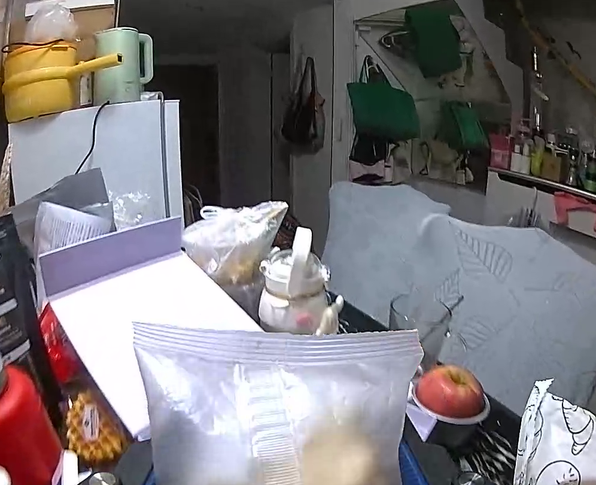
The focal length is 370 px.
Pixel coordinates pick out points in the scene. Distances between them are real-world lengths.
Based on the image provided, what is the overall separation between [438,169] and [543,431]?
2613 mm

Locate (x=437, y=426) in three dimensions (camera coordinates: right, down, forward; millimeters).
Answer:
(152, 188, 333)

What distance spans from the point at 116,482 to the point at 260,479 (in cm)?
3.5

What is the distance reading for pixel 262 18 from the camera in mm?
2405

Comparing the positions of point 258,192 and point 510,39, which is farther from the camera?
point 258,192

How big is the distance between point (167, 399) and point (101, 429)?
0.326m

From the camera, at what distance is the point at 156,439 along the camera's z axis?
0.074 meters

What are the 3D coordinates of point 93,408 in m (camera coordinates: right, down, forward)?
(-0.225, 0.171, 0.325)

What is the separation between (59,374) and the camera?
1.150 feet

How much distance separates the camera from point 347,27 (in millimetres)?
1918

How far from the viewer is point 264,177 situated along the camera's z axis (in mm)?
3387

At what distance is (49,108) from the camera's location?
2.559 ft

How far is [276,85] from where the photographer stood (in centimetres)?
303.9

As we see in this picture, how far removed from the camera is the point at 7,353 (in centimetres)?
27.7

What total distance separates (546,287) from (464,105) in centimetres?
221.2

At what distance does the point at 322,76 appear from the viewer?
2179 mm

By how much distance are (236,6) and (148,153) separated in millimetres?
1782

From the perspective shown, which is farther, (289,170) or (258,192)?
(258,192)

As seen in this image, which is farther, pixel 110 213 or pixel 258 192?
pixel 258 192

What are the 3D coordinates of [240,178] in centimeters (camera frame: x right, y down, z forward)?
(-58.4, -66.7, 372.8)

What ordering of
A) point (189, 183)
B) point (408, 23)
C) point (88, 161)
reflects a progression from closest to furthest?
point (88, 161), point (408, 23), point (189, 183)

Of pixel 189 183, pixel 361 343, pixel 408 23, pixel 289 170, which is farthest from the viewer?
pixel 189 183

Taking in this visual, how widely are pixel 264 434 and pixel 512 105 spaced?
7.307 ft
